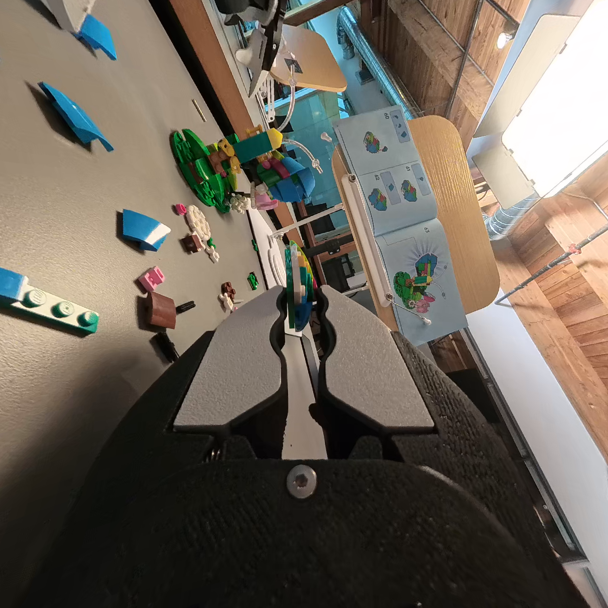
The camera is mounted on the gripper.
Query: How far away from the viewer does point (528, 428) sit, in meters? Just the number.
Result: 3.081
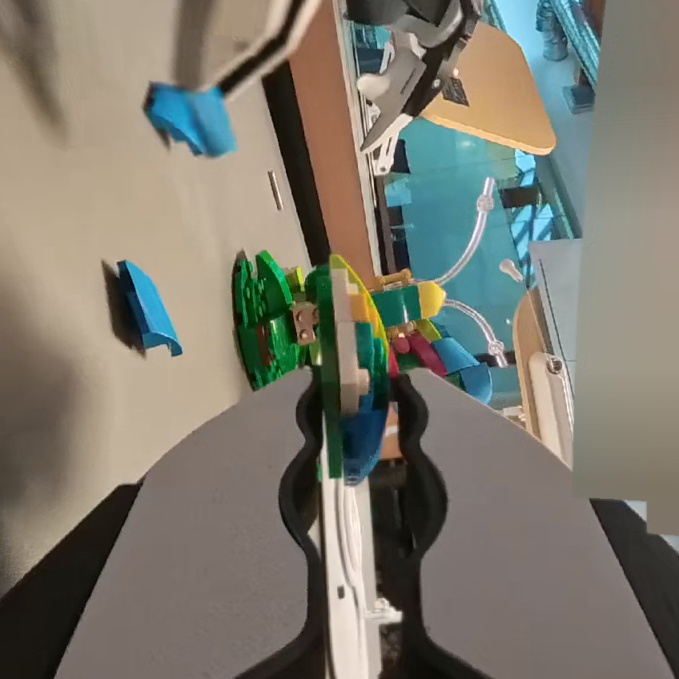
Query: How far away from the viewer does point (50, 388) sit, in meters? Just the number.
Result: 0.121
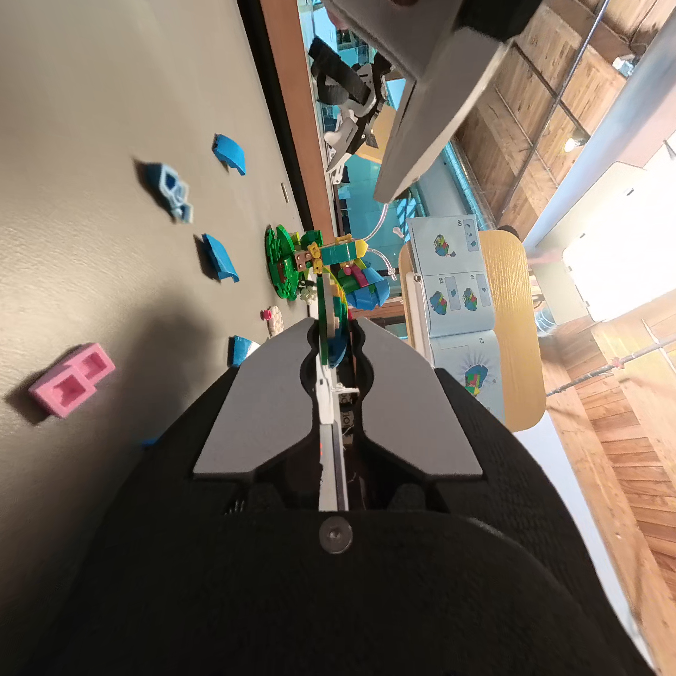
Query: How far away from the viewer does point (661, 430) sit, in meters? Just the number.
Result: 2.285
